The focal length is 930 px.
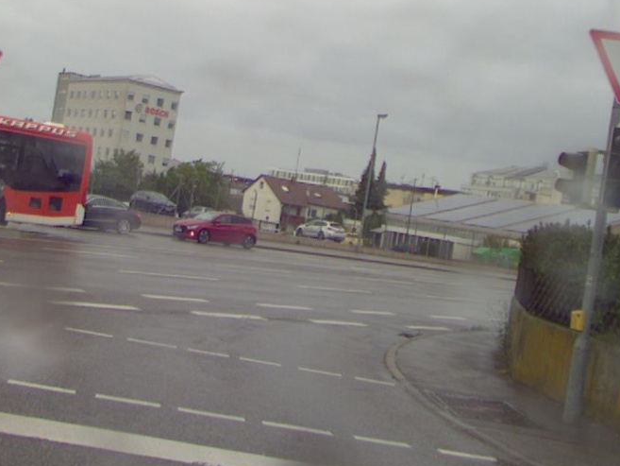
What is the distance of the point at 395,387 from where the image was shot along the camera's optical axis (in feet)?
37.0

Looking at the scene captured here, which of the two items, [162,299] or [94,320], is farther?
[162,299]

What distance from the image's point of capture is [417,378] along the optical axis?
12.4 m

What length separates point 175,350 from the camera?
10789 millimetres

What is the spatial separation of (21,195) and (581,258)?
18.5 meters

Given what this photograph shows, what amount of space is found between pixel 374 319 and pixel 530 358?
7.10 meters

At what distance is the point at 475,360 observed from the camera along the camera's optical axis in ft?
50.2

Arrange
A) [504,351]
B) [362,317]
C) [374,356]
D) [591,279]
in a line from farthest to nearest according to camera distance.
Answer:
[362,317]
[504,351]
[374,356]
[591,279]

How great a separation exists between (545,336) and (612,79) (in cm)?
368

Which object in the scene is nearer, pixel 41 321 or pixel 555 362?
pixel 41 321

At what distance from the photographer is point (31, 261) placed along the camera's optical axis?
61.8ft

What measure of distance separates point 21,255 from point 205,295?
14.5ft

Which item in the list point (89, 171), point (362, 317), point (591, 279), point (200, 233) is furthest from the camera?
point (200, 233)

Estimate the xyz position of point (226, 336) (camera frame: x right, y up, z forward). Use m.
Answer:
(-1.17, -1.37, 12.79)

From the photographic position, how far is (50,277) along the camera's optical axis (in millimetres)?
16513

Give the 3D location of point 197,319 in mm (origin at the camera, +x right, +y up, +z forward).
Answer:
(-1767, -1288, 14316)

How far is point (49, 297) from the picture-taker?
1353 cm

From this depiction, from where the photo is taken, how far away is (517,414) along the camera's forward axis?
42.9ft

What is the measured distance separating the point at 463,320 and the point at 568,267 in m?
11.4

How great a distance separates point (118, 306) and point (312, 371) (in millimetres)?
4110

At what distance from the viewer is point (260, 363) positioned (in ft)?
36.3

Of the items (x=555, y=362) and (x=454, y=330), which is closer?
(x=555, y=362)

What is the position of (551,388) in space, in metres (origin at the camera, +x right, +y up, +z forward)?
(2.94, -1.83, 12.14)
